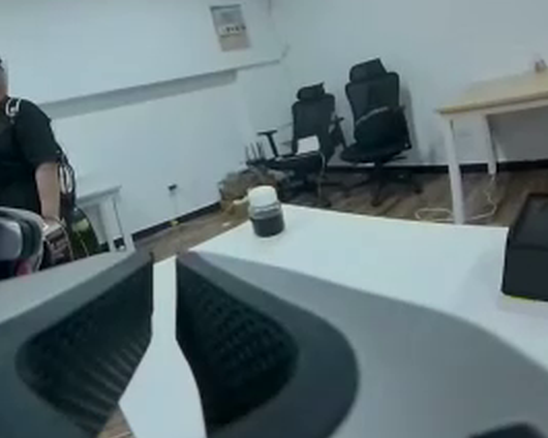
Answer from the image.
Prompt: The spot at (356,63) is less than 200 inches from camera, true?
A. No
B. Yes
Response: B. Yes

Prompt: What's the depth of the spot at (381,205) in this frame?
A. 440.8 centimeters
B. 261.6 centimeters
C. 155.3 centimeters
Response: B. 261.6 centimeters

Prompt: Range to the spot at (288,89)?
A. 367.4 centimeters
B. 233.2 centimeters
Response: A. 367.4 centimeters

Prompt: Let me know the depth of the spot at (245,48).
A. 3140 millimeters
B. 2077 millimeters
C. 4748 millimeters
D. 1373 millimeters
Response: A. 3140 millimeters

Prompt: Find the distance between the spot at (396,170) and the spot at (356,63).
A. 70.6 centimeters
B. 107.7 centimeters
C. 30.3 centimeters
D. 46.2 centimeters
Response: B. 107.7 centimeters

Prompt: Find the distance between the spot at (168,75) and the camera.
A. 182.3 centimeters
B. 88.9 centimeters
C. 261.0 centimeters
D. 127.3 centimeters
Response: C. 261.0 centimeters

